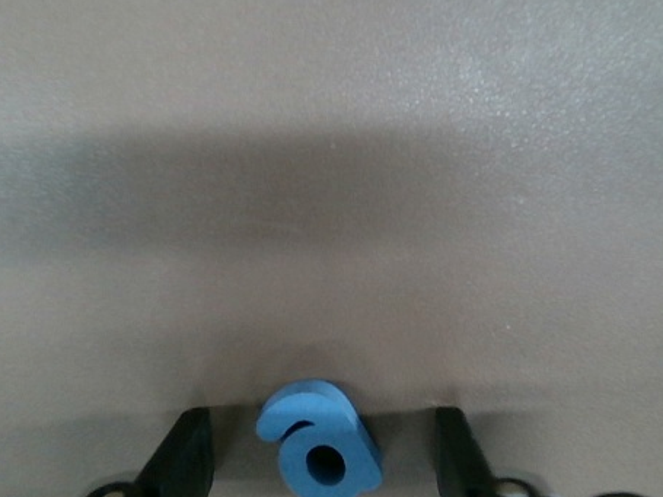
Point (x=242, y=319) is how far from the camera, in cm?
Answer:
~14.7 centimeters
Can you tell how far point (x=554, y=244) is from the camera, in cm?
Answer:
~13.6 centimeters
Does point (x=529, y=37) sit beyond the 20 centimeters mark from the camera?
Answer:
No
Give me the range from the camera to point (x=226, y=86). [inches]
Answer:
~5.3 inches
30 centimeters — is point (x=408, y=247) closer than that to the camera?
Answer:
Yes
